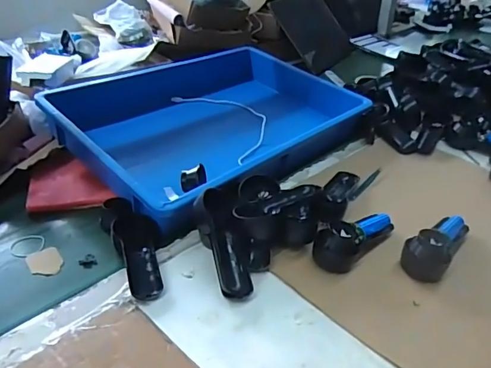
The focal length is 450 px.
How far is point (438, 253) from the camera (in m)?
0.617
